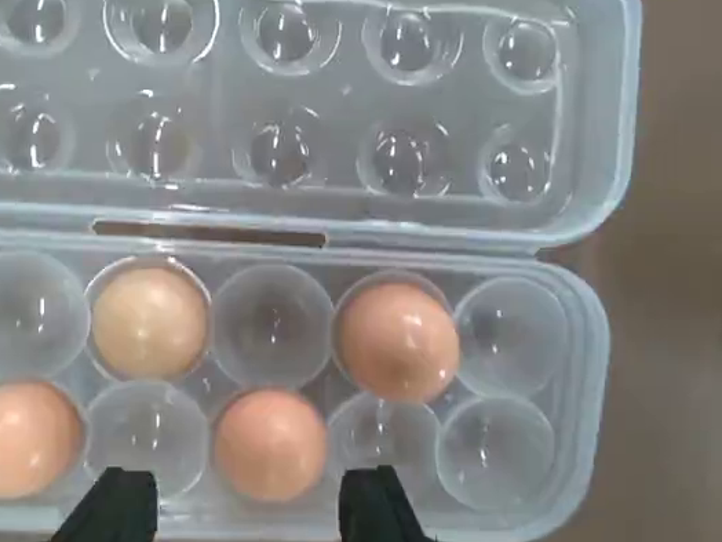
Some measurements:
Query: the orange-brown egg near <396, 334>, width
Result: 1.7 in
